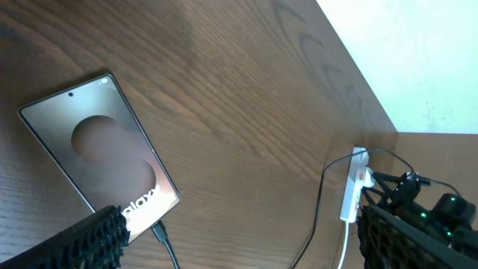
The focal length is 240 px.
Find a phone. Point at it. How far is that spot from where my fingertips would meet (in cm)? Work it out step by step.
Where the fingertips would meet: pixel (238, 221), depth ≈ 9.5 cm
Phone: pixel (82, 122), depth ≈ 21.4 cm
Ahead = object depth − fingertip depth = 21.4 − 9.5 = 11.9 cm
Right of the fingertips ≈ -14.0 cm
Down from the fingertips ≈ -4.5 cm
Distance = √(ahead² + right² + down²) = √(11.9² + (-14.0)² + (-4.5)²) = 18.9 cm
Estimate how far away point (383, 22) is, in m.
0.509
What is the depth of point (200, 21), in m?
0.305
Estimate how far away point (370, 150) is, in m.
0.792
